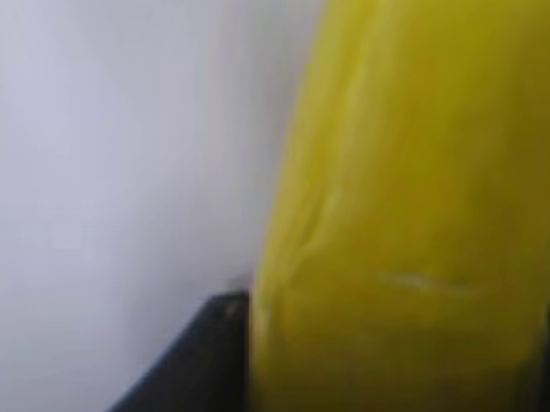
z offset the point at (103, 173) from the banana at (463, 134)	4.2 cm
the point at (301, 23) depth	12.3 cm
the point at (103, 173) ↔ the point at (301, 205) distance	4.5 cm
